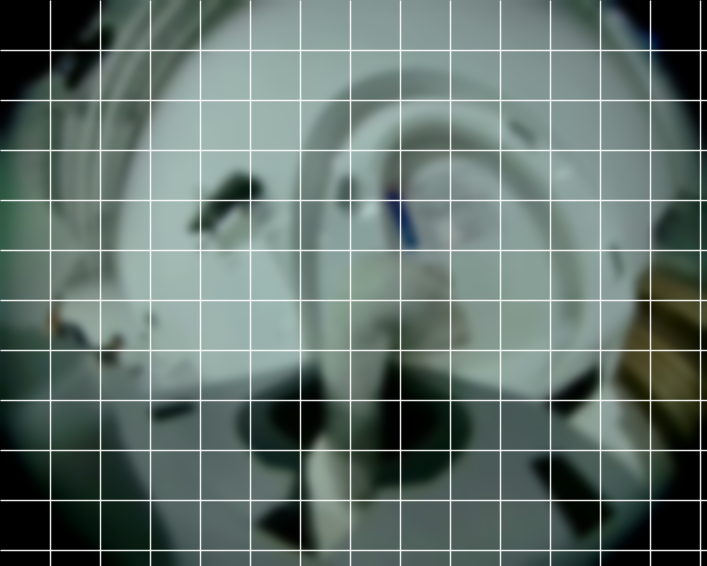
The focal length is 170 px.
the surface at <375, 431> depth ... 0.07 m.
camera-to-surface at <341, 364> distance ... 0.07 m.
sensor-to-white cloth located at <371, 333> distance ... 0.08 m.
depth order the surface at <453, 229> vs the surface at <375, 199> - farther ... The surface at <453, 229>.
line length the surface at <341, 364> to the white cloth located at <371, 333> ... 0.02 m.
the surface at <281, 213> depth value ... 0.41 m.
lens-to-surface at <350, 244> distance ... 0.16 m.
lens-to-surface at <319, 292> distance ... 0.16 m.
